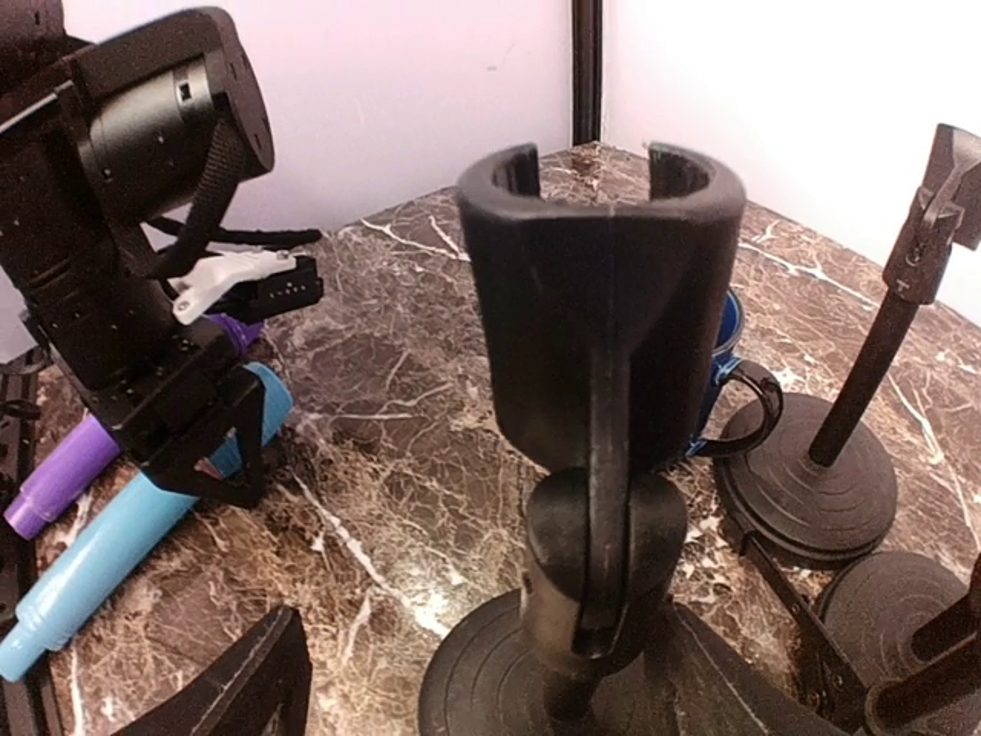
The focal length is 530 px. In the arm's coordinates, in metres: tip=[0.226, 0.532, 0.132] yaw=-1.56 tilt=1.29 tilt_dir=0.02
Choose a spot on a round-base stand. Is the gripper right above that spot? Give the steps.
Round-base stand: at (819, 517)
Where the gripper would land: (493, 725)
Error right in the picture ~ 0.160 m
Error up in the picture ~ 0.073 m
Picture right, in the arm's axes = (cos(yaw), sin(yaw)) = (cos(-1.56), sin(-1.56)) = (0.011, -1.000)
Picture up, in the arm's axes = (-sin(yaw), cos(yaw)) = (1.000, 0.011)
Move = error right * picture right + error up * picture up = 0.160 * (0.011, -1.000) + 0.073 * (1.000, 0.011) = (0.075, -0.159) m
New position = tip + move = (0.226, 0.532) + (0.075, -0.159) = (0.301, 0.373) m
Distance to move = sqrt(0.075**2 + (-0.159)**2) = 0.176 m
Lined up (within 0.02 m)? 0.176 >= 0.02, so no
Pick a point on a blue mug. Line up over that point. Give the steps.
Blue mug: at (730, 367)
Where the gripper would land: (493, 725)
Error right in the picture ~ 0.107 m
Error up in the picture ~ 0.121 m
Picture right, in the arm's axes = (cos(yaw), sin(yaw)) = (cos(-1.56), sin(-1.56)) = (0.011, -1.000)
Picture up, in the arm's axes = (-sin(yaw), cos(yaw)) = (1.000, 0.011)
Move = error right * picture right + error up * picture up = 0.107 * (0.011, -1.000) + 0.121 * (1.000, 0.011) = (0.122, -0.106) m
New position = tip + move = (0.226, 0.532) + (0.122, -0.106) = (0.348, 0.426) m
Distance to move = sqrt(0.122**2 + (-0.106)**2) = 0.162 m
Lined up before the move (within 0.02 m)? 0.162 >= 0.02, so no
